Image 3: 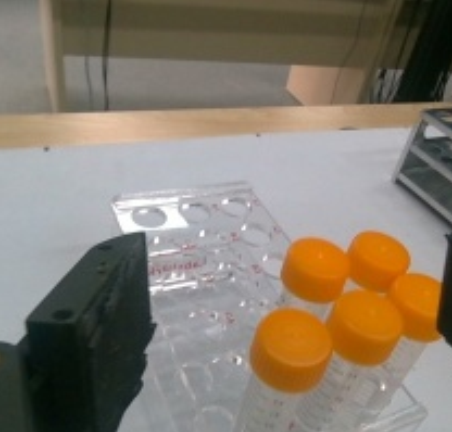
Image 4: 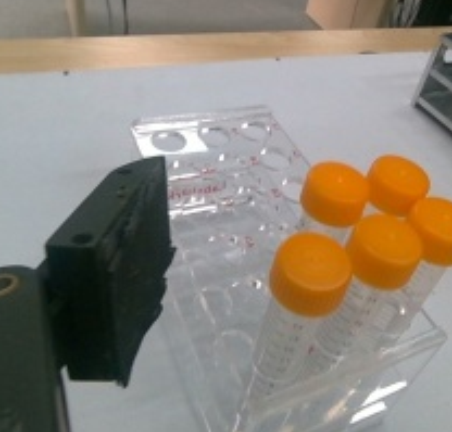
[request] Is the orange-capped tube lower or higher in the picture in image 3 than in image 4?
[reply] lower
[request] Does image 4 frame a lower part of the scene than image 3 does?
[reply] yes
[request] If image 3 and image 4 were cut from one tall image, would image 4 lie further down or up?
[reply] down
